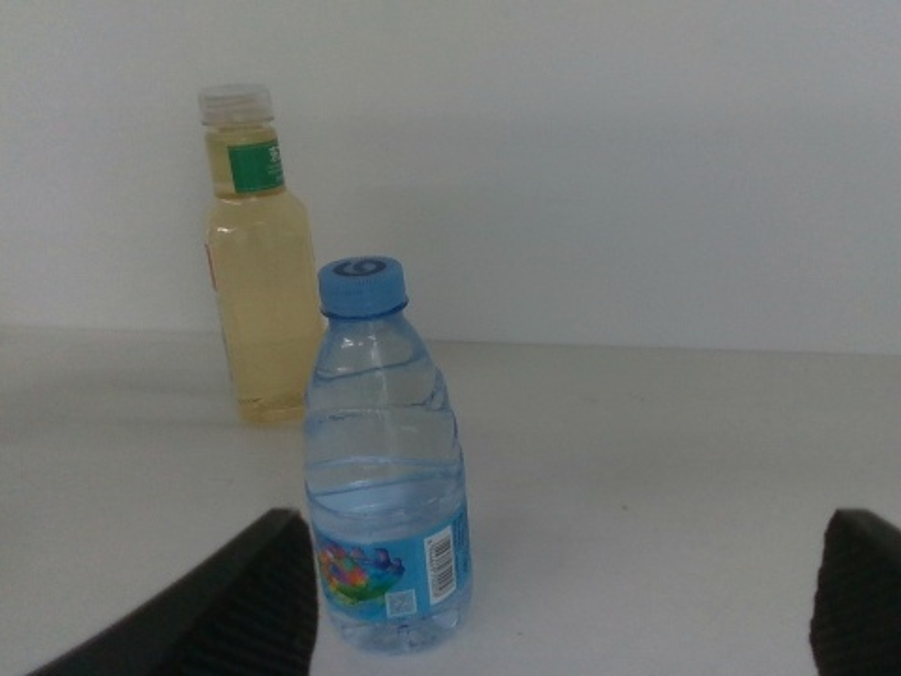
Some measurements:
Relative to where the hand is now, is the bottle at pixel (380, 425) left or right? left
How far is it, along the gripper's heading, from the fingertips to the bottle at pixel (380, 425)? 19 centimetres
